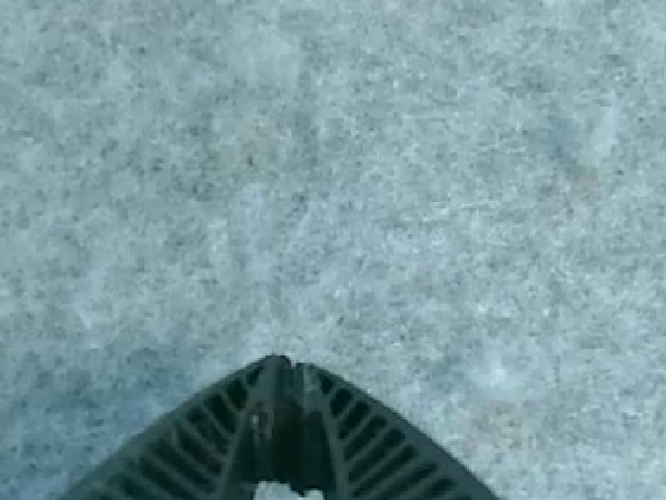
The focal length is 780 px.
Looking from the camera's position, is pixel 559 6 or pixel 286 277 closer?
pixel 286 277

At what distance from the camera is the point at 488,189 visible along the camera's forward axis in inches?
6.72

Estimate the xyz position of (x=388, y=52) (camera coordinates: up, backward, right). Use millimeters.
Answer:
(46, -179, 13)

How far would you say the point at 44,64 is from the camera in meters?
0.173

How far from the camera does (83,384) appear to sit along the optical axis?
15.2 centimetres

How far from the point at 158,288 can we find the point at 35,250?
26 mm

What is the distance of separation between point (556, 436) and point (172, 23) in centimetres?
12.2

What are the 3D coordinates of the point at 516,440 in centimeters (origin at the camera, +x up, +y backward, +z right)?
(-3.8, -15.5, 3.6)

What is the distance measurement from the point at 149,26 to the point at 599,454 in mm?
133

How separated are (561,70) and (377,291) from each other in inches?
2.76

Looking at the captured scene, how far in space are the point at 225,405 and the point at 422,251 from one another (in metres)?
0.065

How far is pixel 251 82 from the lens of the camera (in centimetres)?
17.5

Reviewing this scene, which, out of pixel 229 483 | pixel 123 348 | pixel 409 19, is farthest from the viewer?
pixel 409 19

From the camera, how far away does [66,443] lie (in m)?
0.149

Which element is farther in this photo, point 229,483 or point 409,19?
point 409,19

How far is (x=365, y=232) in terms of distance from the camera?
16.5 cm

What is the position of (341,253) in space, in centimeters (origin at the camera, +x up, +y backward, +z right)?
(-0.1, -16.4, 0.2)

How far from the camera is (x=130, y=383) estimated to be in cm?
15.3

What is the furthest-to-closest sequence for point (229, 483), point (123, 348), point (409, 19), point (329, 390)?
point (409, 19)
point (123, 348)
point (329, 390)
point (229, 483)

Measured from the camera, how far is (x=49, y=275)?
158 millimetres

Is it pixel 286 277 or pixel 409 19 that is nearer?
pixel 286 277

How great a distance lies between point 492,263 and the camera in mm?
166

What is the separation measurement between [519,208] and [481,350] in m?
0.033
